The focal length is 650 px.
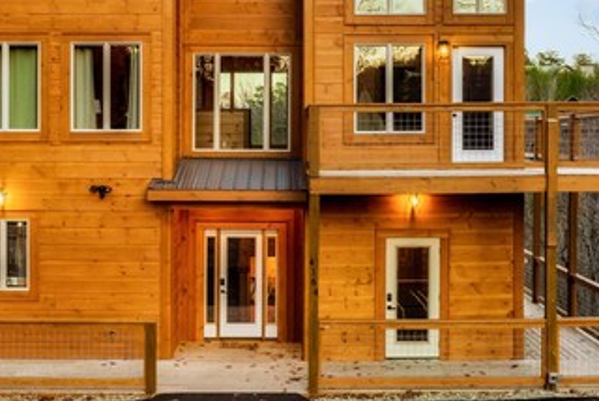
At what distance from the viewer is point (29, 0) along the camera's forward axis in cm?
973

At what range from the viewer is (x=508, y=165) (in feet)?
35.9

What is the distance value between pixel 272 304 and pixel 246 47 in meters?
4.60

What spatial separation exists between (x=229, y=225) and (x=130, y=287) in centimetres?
222

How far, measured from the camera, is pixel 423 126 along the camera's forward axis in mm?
10969

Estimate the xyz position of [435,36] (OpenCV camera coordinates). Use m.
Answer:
(2.18, -2.71, 10.97)

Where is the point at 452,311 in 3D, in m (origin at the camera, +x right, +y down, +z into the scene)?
(2.34, 1.72, 11.18)

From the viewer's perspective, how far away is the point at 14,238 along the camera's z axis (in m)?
10.1

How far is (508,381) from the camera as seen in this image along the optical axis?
1005 cm

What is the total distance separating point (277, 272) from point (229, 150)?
2.33 m

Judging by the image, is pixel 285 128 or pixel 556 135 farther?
pixel 285 128

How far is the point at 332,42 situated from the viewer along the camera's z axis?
10.7 m

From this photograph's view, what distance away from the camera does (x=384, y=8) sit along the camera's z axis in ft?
35.5

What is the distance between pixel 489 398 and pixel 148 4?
24.8 feet

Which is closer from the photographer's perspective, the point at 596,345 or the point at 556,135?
the point at 556,135

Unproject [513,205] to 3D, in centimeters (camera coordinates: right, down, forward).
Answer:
(334, 2, 1122)

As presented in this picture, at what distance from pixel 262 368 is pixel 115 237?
3.07 metres

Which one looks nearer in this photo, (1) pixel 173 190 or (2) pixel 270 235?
(1) pixel 173 190

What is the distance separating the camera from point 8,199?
994 centimetres

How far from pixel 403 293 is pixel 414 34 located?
13.8 feet

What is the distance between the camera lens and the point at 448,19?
35.9ft
